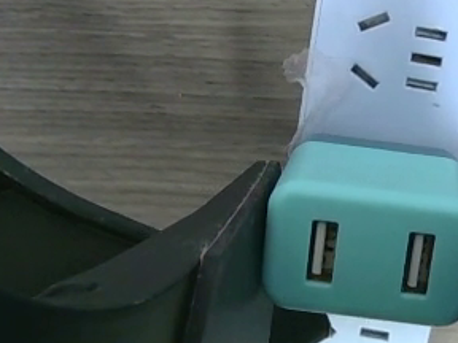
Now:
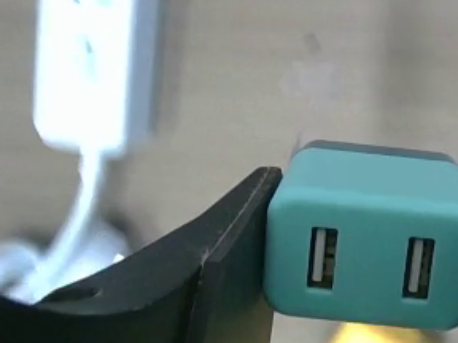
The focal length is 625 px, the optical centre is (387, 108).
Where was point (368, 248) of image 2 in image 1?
moved
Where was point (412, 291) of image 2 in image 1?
moved
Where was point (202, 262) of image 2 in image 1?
on the gripper
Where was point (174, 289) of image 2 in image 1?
on the gripper
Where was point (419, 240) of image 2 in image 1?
moved
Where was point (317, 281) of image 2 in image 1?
moved
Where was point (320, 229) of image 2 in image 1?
moved
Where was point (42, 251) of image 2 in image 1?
out of view
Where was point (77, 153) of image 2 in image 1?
out of view
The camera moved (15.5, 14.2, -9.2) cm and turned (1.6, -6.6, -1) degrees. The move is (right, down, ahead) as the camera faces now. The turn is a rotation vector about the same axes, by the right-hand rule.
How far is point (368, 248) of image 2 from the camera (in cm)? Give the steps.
In image 1: it moved, so can't triangulate
Depth ≈ 11.3 cm
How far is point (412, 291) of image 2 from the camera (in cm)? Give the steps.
In image 1: it moved, so can't triangulate
Depth ≈ 11.5 cm
